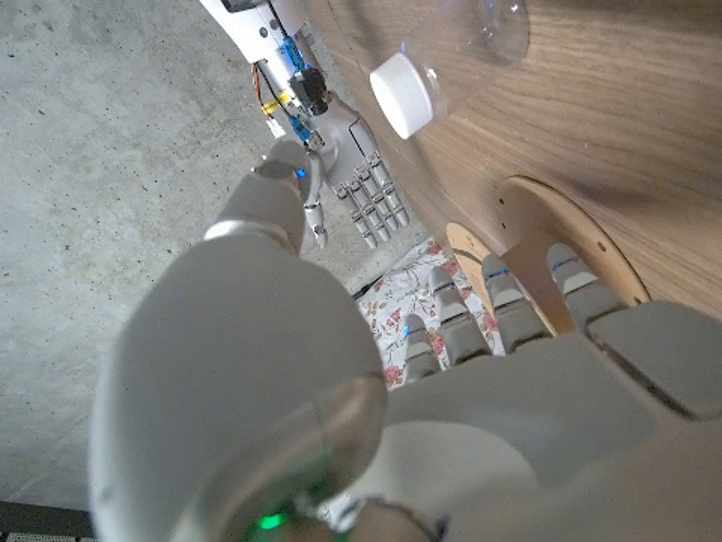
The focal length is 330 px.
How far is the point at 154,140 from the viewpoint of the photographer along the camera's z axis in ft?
2.554

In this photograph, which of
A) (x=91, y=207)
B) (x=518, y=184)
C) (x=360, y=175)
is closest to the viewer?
(x=518, y=184)

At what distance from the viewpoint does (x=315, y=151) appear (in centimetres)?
43.9

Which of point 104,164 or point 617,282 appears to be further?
point 104,164

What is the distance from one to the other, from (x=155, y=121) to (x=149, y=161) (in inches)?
3.29

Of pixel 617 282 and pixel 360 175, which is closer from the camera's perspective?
pixel 617 282

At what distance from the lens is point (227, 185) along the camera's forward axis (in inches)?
34.15

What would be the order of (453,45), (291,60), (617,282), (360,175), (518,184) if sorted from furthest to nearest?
(360,175)
(291,60)
(518,184)
(617,282)
(453,45)

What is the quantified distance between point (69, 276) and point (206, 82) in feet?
1.761

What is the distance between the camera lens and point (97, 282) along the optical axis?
2.978 ft

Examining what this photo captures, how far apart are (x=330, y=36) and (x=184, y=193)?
0.470m

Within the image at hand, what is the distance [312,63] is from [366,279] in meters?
0.771

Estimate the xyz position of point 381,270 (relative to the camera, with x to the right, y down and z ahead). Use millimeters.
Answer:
(75, -1, 1118)

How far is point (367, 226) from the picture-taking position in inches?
20.48

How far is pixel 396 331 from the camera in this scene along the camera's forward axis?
35.40 inches

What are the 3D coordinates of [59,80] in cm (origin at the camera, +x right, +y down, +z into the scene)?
(-53.8, -31.6, 69.1)

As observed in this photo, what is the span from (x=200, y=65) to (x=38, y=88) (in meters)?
0.271

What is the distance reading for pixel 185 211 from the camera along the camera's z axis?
0.873 metres

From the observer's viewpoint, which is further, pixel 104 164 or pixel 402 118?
pixel 104 164

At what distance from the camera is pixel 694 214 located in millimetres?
136

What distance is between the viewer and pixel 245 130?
2.667ft

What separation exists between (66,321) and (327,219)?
27.08 inches

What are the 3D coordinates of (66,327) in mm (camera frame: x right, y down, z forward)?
(-734, 133, 949)
